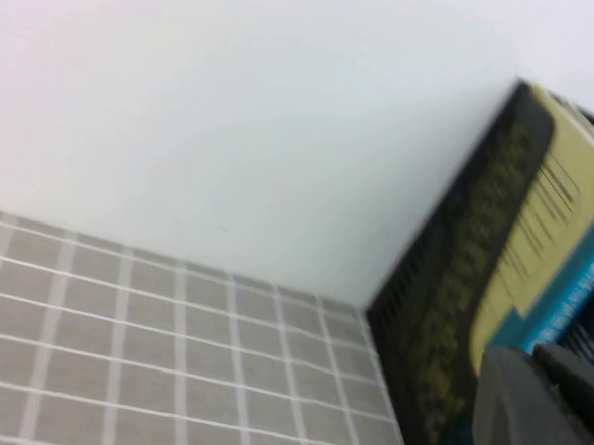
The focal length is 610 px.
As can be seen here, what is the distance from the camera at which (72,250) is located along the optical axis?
0.577 m

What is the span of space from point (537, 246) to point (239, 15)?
0.963 ft

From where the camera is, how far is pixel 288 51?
522 millimetres

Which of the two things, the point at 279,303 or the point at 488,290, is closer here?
the point at 488,290

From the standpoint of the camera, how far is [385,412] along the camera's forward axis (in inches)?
22.69

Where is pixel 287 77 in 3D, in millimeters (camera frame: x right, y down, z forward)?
(-8, -127, 533)

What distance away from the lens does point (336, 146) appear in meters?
0.572

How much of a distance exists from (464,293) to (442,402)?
92mm

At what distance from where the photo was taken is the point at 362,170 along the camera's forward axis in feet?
1.923

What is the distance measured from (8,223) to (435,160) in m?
0.407

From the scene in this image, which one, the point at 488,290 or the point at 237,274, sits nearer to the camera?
the point at 488,290

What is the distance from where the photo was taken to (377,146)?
57.2cm

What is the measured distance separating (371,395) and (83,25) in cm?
41.9

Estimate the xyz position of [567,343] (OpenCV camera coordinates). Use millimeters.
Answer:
(177, 80, 403)

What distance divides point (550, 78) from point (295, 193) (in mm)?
249

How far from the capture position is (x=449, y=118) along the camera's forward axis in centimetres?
56.2

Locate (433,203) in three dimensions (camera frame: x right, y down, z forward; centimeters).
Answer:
(13.7, -1.9, 61.7)

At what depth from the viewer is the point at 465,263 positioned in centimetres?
52.7

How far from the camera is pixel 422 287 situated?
0.586 meters

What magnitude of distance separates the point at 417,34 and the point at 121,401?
37.8 cm
